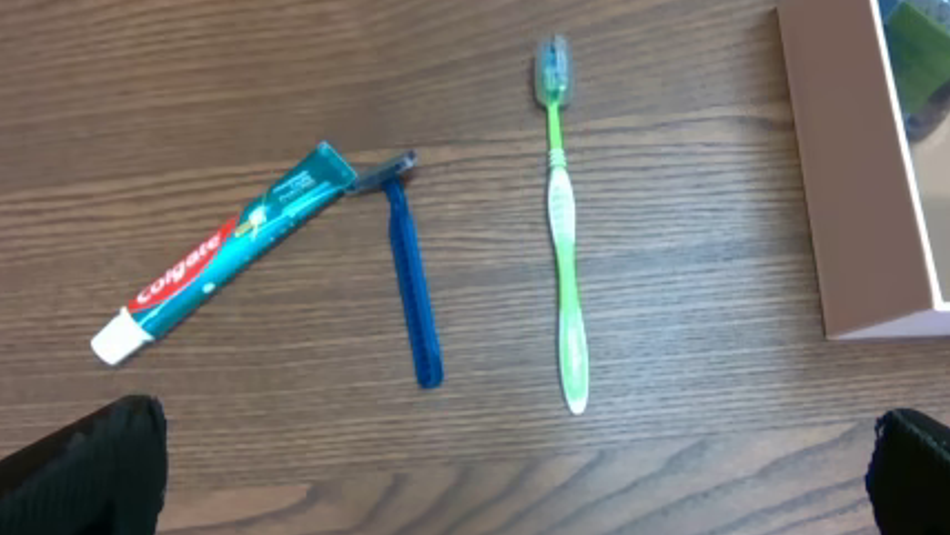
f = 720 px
Question: What is the separation between the fingertips and the blue handle at x=402, y=227 in centimetres?
Answer: 27.5

Question: How far must the end effector move forward until its tips are level with the toothpaste tube at x=320, y=178 in centimetres?
Answer: 26.2

Question: For alignment with the toothpaste tube at x=320, y=178, would you move the gripper left or right?
Answer: left

